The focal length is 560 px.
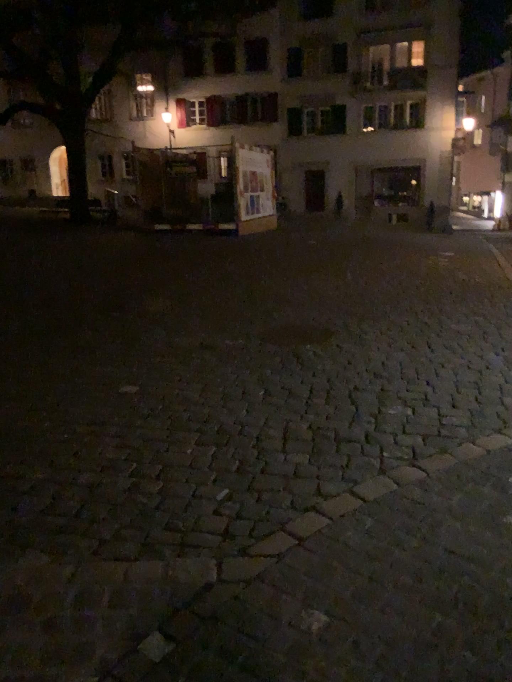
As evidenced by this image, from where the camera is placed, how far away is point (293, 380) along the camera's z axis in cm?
405

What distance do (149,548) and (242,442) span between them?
39.6 inches

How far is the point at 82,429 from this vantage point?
339 cm

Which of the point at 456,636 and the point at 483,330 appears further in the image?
the point at 483,330

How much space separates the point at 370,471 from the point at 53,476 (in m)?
1.60

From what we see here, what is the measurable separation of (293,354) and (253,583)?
2.67m

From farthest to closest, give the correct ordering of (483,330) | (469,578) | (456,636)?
1. (483,330)
2. (469,578)
3. (456,636)

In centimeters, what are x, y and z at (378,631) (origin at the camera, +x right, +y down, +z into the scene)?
(39, 95, 179)

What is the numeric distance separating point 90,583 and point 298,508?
92cm

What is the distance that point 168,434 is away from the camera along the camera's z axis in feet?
10.8

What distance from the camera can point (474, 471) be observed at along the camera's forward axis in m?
2.70

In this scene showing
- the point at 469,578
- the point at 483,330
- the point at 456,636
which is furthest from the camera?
the point at 483,330

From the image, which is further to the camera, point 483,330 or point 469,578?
point 483,330

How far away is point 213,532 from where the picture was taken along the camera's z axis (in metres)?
2.38

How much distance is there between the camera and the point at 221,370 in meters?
4.32

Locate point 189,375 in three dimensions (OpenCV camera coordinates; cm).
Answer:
(-49, 32, 422)

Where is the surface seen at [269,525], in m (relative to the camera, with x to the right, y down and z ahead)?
(0.06, 0.82, 2.42)

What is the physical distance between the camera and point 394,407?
349cm

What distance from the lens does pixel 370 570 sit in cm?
208

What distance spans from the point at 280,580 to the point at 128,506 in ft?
2.87

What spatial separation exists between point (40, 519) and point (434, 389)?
250cm

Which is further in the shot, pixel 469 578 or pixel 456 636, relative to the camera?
pixel 469 578

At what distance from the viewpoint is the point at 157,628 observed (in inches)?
73.1
